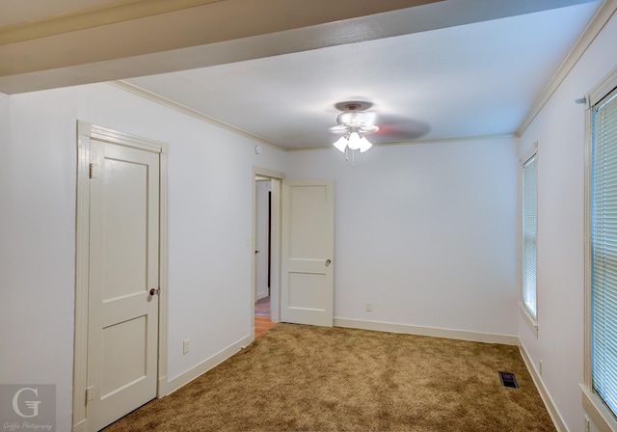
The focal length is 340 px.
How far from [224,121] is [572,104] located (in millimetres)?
3053

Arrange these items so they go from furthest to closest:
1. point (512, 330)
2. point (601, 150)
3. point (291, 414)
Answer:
point (512, 330)
point (291, 414)
point (601, 150)

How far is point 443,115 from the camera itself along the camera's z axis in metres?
3.45

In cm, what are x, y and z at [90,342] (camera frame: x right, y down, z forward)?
(-152, 88, 238)

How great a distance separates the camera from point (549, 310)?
2.71 meters

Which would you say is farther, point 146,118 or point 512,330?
point 512,330

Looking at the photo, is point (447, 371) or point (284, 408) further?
point (447, 371)

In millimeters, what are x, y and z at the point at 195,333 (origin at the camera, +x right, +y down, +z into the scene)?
(-1117, 1155, 3383)

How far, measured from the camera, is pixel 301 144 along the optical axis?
491 cm

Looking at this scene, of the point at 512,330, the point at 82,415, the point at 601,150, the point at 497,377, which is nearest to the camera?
the point at 601,150

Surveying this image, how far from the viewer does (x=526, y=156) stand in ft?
11.8

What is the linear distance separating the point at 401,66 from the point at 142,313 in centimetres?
274

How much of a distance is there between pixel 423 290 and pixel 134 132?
12.7ft

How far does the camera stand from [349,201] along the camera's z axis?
196 inches

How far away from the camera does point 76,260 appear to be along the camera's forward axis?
7.48ft

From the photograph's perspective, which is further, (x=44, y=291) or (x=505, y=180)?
(x=505, y=180)

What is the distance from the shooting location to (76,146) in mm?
2281

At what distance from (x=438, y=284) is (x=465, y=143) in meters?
1.89

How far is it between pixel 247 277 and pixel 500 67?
11.0 ft

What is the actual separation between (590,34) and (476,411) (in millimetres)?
2725

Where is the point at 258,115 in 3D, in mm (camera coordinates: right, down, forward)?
(-504, -1023, 3482)

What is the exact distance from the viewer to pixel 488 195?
14.3 feet

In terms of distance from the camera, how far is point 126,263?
2691 millimetres
